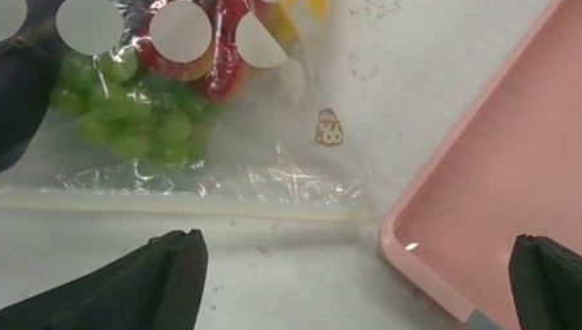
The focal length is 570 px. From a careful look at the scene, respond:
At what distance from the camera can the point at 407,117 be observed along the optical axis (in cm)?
39.0

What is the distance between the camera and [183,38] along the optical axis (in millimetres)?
284

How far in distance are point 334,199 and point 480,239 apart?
4.00 inches

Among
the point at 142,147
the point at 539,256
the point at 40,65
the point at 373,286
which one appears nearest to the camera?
the point at 539,256

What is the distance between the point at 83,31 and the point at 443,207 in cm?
23.7

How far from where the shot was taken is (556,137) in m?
0.39

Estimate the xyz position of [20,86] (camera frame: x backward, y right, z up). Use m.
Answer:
(-0.278, -0.123, 0.036)

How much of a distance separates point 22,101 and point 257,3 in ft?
0.40

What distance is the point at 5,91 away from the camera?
0.903 ft

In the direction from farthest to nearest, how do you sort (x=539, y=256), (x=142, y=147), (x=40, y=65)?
(x=142, y=147) > (x=40, y=65) > (x=539, y=256)

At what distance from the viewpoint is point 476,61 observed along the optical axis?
0.40 metres

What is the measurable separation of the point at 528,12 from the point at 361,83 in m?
0.14

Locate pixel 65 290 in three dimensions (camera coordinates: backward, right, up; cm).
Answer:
(-10.5, -3.9, -2.2)

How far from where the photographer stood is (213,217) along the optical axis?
1.207 feet

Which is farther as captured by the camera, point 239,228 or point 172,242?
point 239,228

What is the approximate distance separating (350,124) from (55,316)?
312 millimetres

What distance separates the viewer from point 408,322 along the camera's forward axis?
1.156 feet

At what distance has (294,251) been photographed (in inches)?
14.40

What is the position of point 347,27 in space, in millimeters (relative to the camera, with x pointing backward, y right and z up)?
(-409, 42, 99)

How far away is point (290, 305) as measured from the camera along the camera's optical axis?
35.6 cm

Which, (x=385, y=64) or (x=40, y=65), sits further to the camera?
(x=385, y=64)

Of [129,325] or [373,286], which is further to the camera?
[373,286]

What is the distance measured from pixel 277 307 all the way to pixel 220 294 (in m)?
0.04
